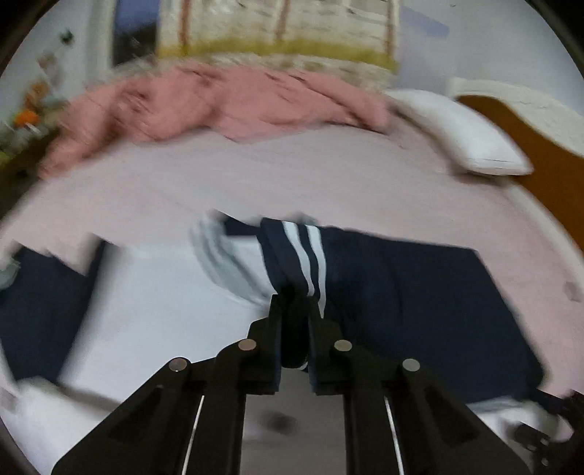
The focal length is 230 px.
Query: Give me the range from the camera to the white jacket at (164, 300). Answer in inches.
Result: 8.9 inches
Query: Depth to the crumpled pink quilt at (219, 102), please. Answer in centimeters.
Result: 69.4 centimeters
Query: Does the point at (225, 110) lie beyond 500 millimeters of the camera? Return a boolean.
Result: true
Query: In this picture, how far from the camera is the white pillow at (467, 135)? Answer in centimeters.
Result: 48.0 centimeters
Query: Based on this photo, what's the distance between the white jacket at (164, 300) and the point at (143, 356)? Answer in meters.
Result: 0.074 meters
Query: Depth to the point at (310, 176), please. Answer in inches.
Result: 18.9 inches
